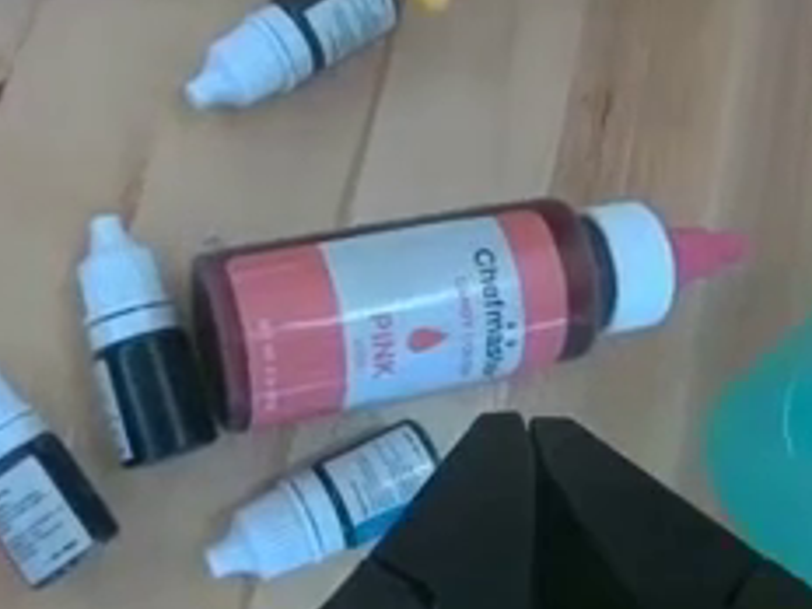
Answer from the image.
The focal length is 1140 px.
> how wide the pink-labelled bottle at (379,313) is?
roughly 3.3cm
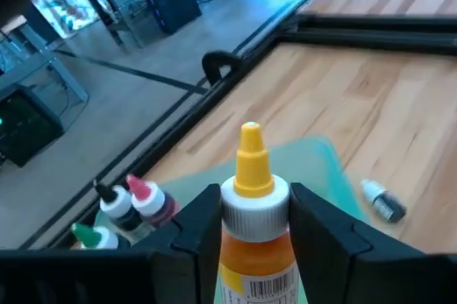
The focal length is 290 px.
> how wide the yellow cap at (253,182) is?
roughly 1.1cm
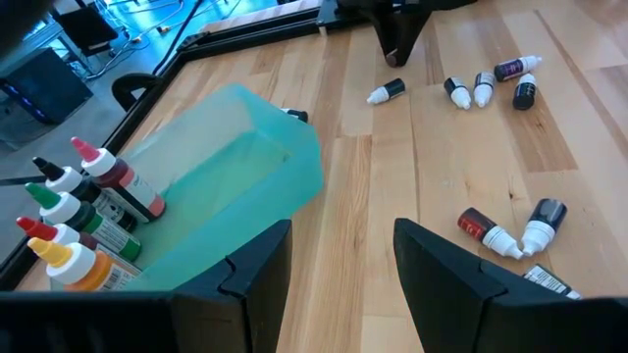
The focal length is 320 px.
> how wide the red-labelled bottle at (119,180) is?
roughly 3.4cm
